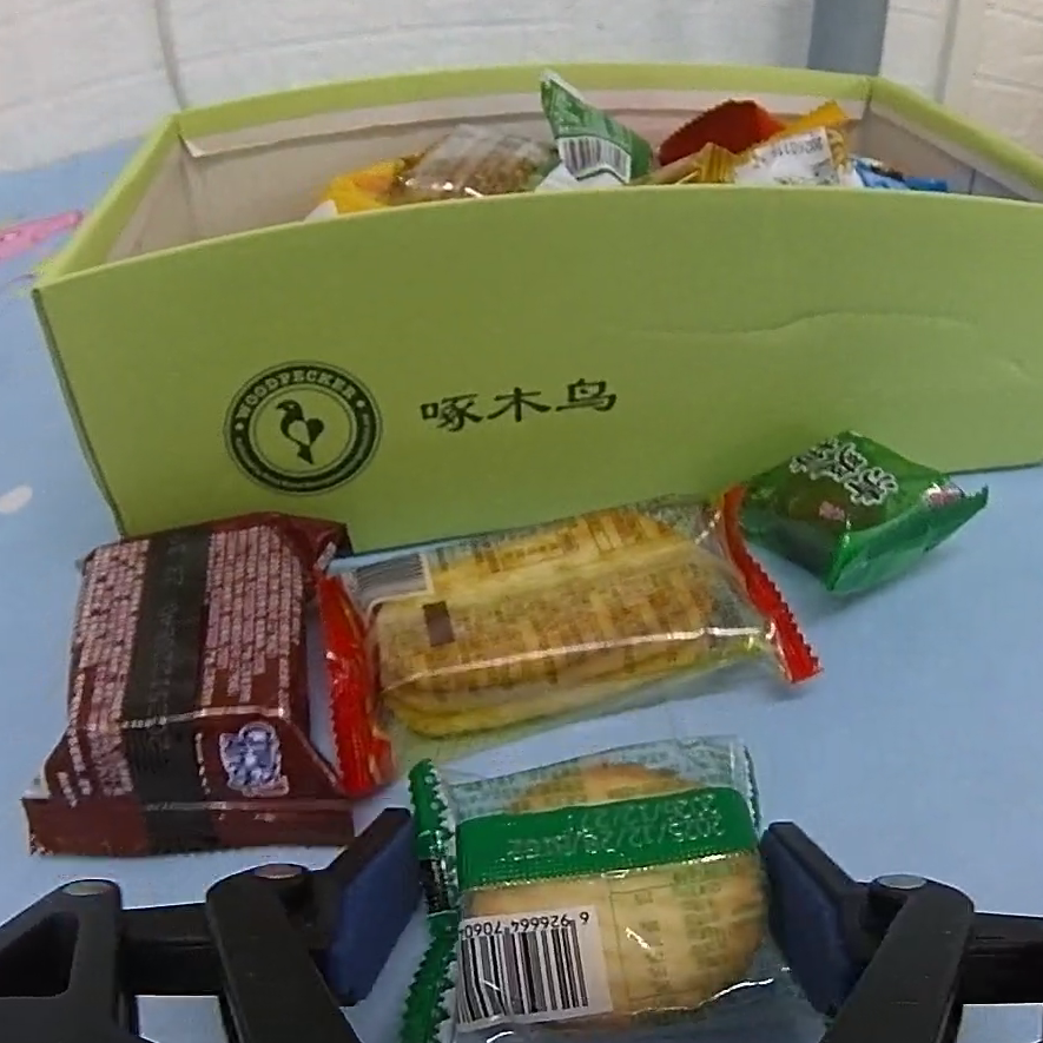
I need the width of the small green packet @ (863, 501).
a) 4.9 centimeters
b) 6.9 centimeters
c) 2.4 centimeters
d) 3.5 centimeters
a
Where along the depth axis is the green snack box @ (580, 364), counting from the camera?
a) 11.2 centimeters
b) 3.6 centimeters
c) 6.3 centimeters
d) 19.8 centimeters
d
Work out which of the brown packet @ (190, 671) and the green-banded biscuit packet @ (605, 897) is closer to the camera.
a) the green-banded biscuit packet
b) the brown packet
a
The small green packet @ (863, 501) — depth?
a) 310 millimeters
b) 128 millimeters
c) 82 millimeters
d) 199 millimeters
d
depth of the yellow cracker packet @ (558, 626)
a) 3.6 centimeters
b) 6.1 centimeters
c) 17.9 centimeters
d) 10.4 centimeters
c
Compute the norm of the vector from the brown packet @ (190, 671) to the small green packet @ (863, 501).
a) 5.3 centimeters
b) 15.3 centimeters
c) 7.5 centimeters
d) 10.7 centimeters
b
